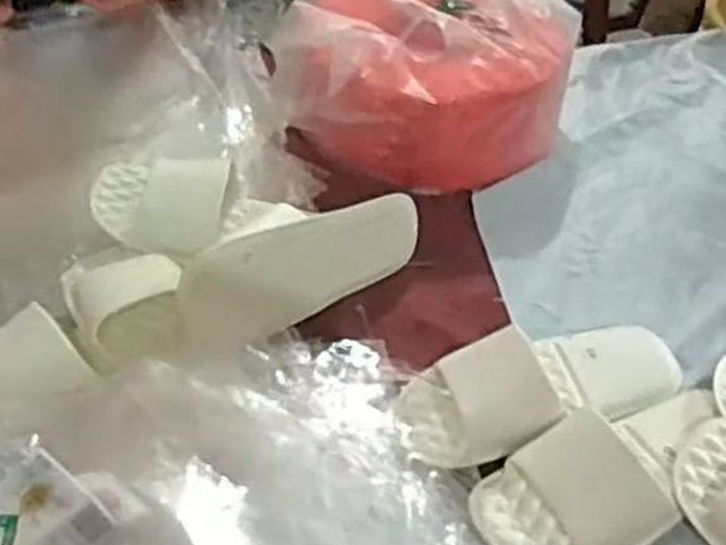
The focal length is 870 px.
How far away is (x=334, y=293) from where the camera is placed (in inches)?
29.49

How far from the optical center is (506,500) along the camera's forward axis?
2.012 ft

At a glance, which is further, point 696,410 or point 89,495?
point 696,410

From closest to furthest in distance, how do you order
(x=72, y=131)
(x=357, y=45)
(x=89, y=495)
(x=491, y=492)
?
(x=89, y=495), (x=491, y=492), (x=357, y=45), (x=72, y=131)

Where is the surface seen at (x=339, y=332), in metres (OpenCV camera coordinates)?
(-0.020, 0.052, 0.745)

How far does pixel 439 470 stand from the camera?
624mm

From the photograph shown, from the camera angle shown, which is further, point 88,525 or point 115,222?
point 115,222

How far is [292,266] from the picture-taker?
2.324 ft

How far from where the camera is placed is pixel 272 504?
0.575 m

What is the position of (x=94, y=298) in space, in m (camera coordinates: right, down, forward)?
(-0.219, 0.021, 0.724)

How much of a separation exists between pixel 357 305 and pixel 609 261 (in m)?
0.246

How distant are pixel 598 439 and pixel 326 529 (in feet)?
0.665

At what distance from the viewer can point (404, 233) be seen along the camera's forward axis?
0.780 metres

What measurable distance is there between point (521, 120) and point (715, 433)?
14.03 inches

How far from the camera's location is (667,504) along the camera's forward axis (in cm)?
59.5

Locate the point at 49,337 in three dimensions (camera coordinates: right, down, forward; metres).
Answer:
(-0.235, 0.049, 0.667)

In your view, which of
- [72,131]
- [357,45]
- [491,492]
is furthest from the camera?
[72,131]

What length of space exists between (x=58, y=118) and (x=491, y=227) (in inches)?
18.45

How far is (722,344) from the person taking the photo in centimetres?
71.9

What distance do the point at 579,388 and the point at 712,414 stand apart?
101 millimetres

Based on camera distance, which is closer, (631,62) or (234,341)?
(234,341)

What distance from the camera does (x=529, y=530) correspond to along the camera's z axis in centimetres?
59.7

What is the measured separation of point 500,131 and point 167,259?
13.26 inches
